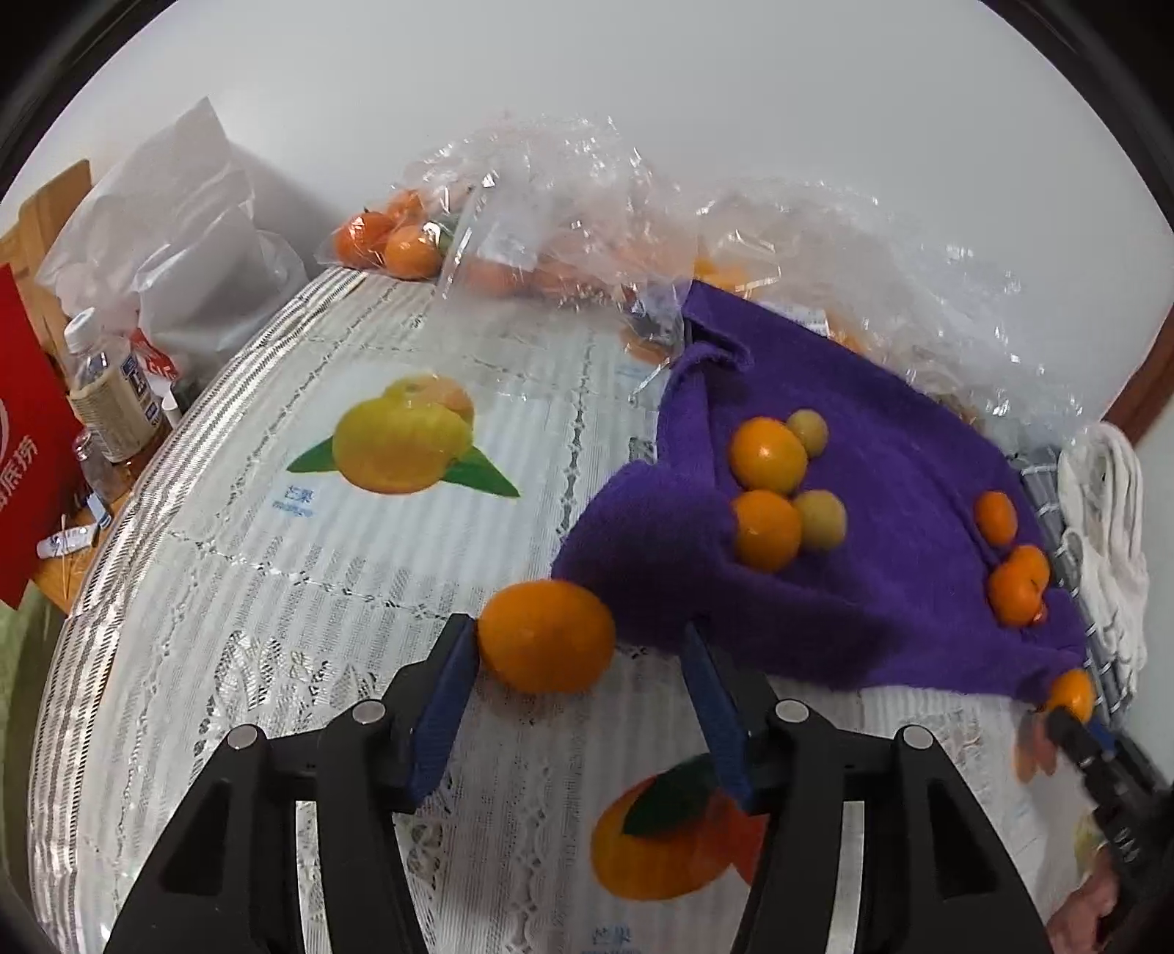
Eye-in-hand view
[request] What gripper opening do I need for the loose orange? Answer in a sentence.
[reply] I'd put it at 3.6 centimeters.
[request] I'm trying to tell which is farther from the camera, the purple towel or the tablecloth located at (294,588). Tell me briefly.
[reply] The purple towel, by depth.
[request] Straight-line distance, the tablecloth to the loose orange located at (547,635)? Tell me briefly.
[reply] Estimated: 8.3 centimeters.
